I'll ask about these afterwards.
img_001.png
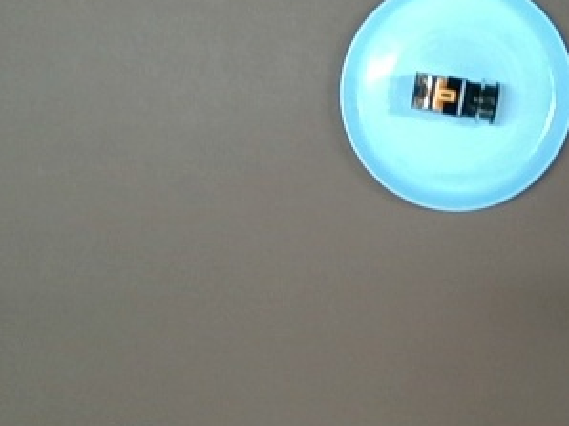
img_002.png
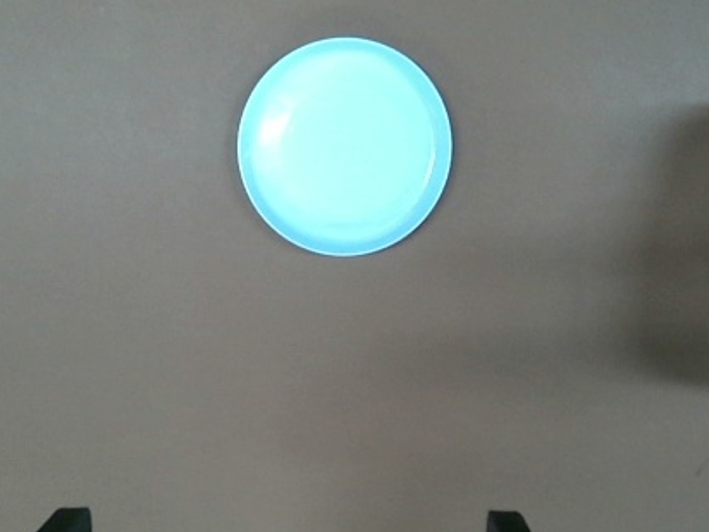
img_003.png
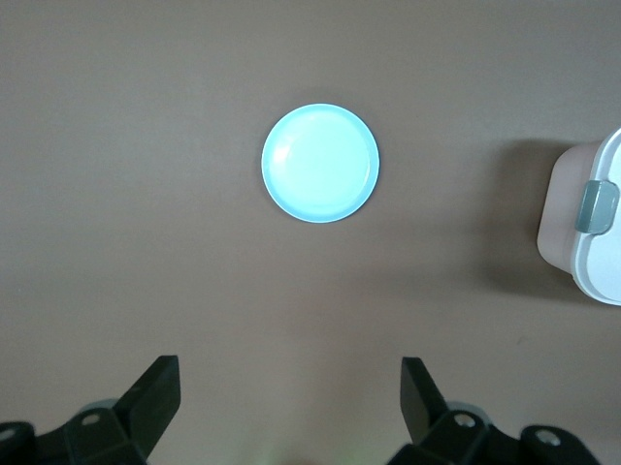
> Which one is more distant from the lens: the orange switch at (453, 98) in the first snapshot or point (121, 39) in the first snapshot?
point (121, 39) in the first snapshot
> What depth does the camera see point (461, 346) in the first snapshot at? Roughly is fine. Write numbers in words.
sixty-one centimetres
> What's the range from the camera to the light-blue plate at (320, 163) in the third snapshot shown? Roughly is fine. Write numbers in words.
sixty centimetres
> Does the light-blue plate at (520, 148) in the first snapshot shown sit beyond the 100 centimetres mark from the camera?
no
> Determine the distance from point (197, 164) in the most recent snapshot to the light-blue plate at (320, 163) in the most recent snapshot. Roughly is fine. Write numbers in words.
twenty centimetres
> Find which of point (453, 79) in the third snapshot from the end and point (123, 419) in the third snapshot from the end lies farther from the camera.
point (123, 419) in the third snapshot from the end
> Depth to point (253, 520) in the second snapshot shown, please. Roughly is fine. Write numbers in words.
sixty-five centimetres
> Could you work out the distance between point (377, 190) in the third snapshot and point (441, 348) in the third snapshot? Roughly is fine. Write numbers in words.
thirty centimetres
